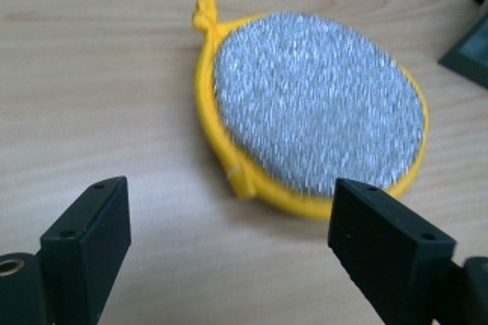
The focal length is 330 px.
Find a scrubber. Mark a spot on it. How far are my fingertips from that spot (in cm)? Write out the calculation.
Where the fingertips would meet: at (227, 203), depth ≈ 11.4 cm
Scrubber: at (318, 106), depth ≈ 15.1 cm
Ahead = object depth - fingertip depth = 15.1 - 11.4 = 3.7 cm
Right of the fingertips ≈ 4.5 cm
Down from the fingertips ≈ -4.2 cm
Total distance = √(ahead² + right² + down²) = √(3.7² + 4.5² + (-4.2)²) = 7.2 cm
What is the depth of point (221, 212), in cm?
15.6
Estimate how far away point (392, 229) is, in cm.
7.2
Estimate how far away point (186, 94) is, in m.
0.183
